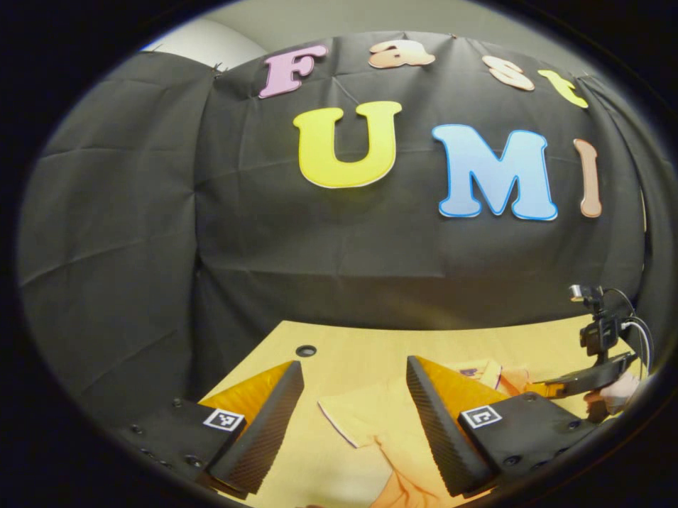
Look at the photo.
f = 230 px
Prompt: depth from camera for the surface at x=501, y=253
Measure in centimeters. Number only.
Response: 53.7

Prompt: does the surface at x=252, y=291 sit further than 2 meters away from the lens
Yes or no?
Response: no

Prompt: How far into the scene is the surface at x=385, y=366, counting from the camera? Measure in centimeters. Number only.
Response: 48.4

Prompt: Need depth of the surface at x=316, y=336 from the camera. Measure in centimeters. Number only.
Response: 63.9

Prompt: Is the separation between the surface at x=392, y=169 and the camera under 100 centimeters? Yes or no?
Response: yes

